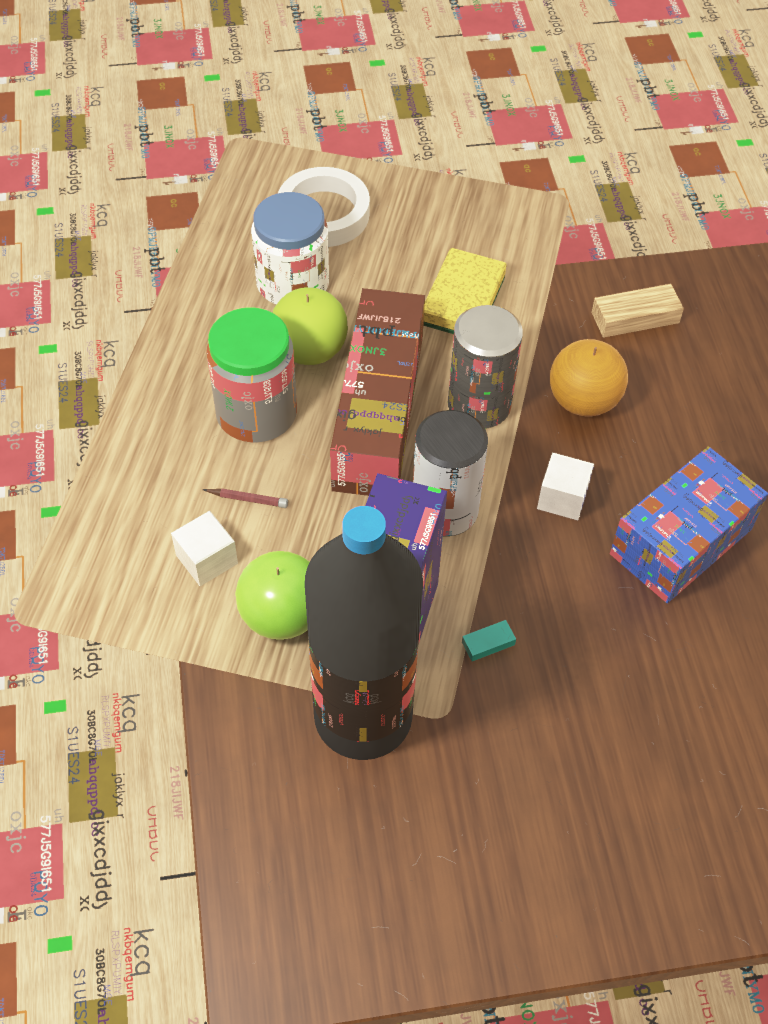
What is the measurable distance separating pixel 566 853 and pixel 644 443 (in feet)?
1.456

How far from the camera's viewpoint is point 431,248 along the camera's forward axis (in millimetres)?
1475

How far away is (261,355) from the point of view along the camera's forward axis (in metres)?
1.227

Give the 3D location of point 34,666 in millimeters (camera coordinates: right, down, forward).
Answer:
(-524, 232, 1944)

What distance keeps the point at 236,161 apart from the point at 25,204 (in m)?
1.078

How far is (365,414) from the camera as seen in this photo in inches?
49.34

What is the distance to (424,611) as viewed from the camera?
1.169 meters

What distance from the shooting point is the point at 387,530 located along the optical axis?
42.32 inches

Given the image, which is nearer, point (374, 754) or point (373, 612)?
point (373, 612)

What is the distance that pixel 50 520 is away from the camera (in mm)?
2088

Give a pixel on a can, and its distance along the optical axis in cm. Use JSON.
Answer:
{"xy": [452, 464], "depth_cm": 116.0}

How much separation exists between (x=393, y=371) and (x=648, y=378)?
28.6 cm

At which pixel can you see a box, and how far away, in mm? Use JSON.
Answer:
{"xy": [377, 390], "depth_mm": 1270}

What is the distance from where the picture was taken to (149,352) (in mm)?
1383

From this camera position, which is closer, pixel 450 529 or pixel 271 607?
pixel 271 607

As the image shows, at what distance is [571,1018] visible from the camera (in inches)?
66.03

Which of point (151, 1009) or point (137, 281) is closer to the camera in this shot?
point (151, 1009)

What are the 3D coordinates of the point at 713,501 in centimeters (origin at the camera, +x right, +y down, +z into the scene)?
(30.8, -1.0, 121.1)

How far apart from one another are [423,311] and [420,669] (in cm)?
38.9
